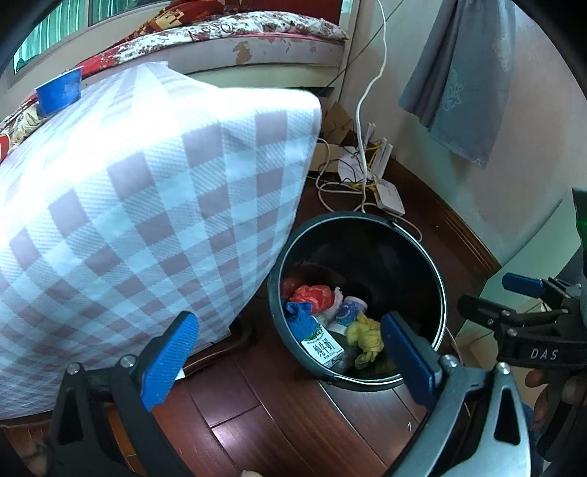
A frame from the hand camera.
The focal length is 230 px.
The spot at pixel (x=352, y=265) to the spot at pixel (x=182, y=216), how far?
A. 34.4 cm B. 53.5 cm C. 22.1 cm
A. 34.4 cm
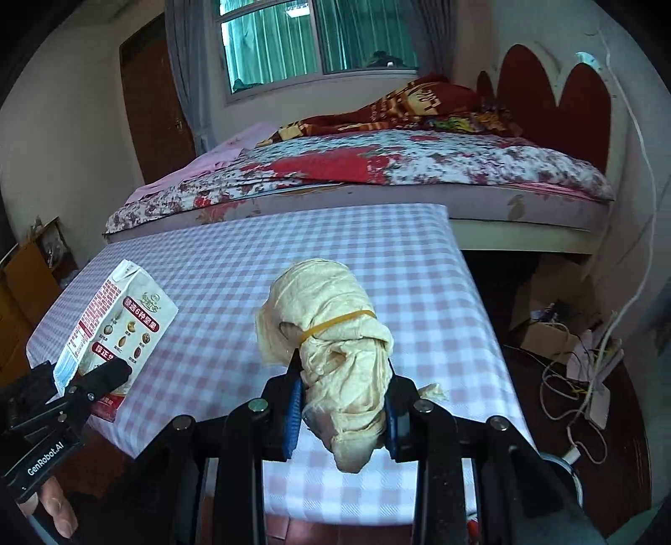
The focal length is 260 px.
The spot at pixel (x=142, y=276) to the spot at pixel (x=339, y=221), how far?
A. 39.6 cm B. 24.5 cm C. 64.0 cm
A. 39.6 cm
